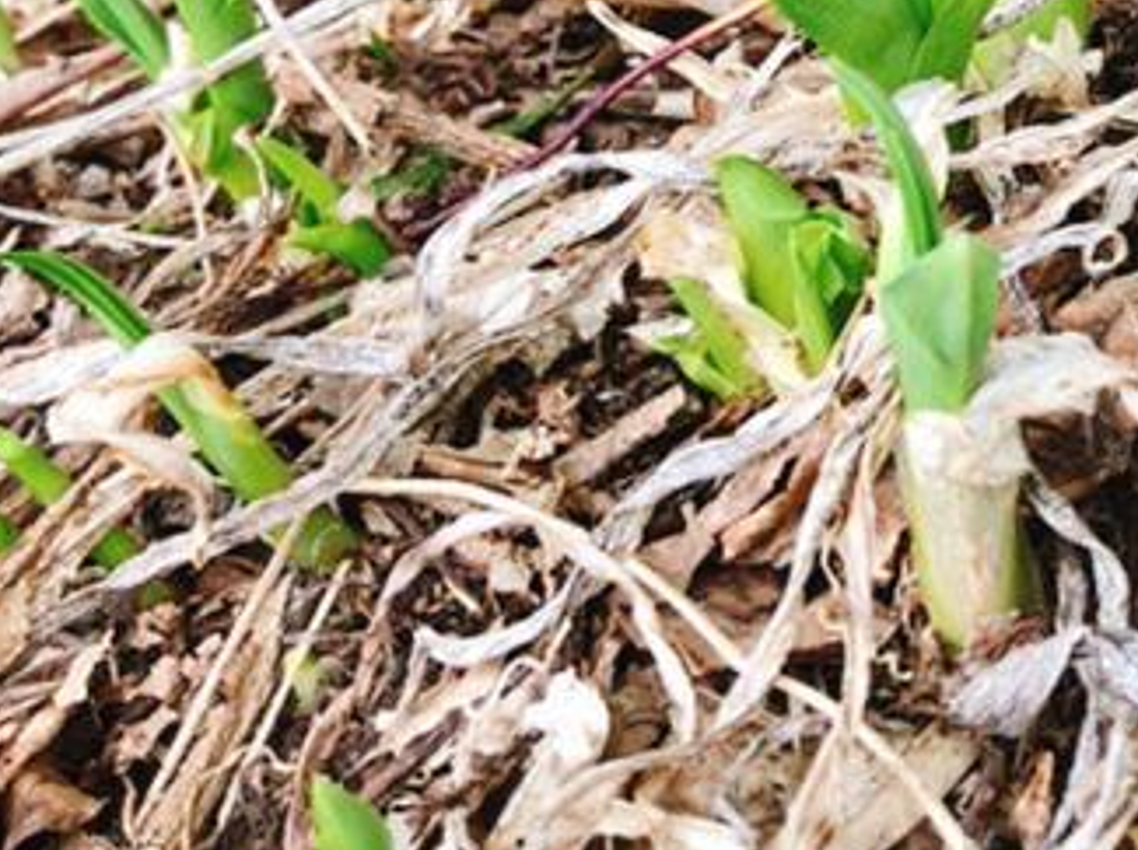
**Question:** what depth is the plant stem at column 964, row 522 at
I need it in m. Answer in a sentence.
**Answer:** Along the camera's viewing axis, the plant stem at column 964, row 522 is 0.599 meters out.

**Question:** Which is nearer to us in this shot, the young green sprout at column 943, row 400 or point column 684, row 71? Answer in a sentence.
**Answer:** Looking at the young green sprout at column 943, row 400 and point column 684, row 71, the camera sits closer to the young green sprout at column 943, row 400.

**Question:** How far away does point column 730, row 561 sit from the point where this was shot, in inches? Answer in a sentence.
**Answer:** Point column 730, row 561 is at a depth of 25.5 inches.

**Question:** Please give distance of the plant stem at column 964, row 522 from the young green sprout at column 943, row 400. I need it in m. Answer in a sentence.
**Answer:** The vector from the plant stem at column 964, row 522 to the young green sprout at column 943, row 400 has a length of 0.026 meters.

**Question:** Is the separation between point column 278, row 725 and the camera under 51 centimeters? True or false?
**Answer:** False.

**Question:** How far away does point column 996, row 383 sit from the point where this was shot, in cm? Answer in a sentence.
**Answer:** The distance from the camera to point column 996, row 383 is 59.4 centimeters.

